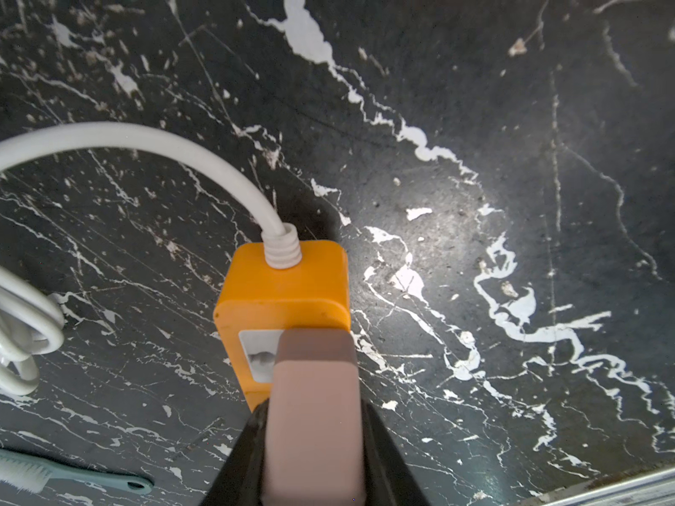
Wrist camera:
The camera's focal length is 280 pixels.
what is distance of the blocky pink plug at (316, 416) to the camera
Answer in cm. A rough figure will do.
Depth: 8 cm.
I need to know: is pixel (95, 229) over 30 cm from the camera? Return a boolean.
False
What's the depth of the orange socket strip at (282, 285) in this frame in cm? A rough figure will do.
Estimated at 10 cm.
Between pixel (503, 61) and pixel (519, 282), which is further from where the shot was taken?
The farther one is pixel (519, 282).
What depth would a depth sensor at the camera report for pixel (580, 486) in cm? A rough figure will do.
Around 25 cm.
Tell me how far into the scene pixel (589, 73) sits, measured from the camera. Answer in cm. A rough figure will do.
10 cm from the camera.
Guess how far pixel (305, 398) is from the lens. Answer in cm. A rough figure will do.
The camera is 8 cm from pixel (305, 398).
